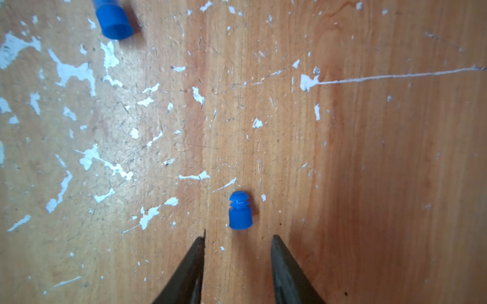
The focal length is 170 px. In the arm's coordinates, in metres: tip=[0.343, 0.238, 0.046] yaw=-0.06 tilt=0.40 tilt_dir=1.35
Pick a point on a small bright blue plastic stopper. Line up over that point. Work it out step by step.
Small bright blue plastic stopper: pixel (240, 210)
Where the gripper would land: (237, 226)
Error right in the image ≈ 0.001 m
Error up in the image ≈ 0.010 m
Image right, in the arm's axes = (cos(yaw), sin(yaw)) = (cos(-0.06), sin(-0.06)) = (0.998, -0.060)
Image up, in the arm's axes = (-sin(yaw), cos(yaw)) = (0.060, 0.998)
Move = error right × image right + error up × image up = 0.001 × (0.998, -0.060) + 0.010 × (0.060, 0.998) = (0.002, 0.010) m
Goal = tip + move = (0.343, 0.238) + (0.002, 0.010) = (0.345, 0.248) m
Length of the move = √(0.002² + 0.010²) = 0.010 m
Already lined up (within 0.02 m)? 0.010 < 0.02, so yes
